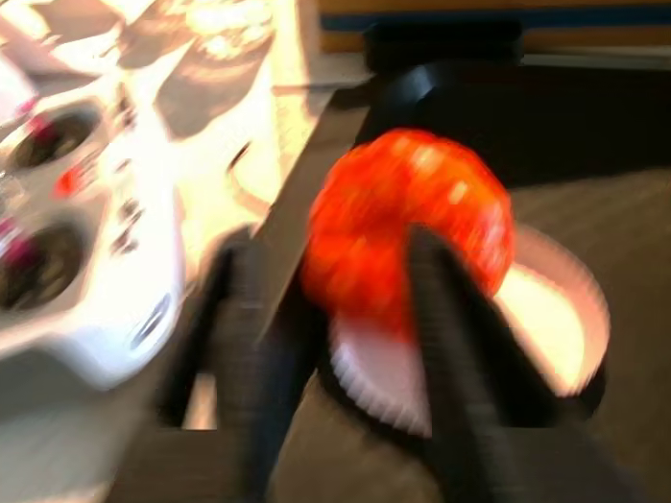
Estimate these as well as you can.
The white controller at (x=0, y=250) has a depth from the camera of 10.0 inches.
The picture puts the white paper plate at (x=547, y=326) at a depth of 10.3 inches.
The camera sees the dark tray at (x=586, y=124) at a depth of 13.9 inches.
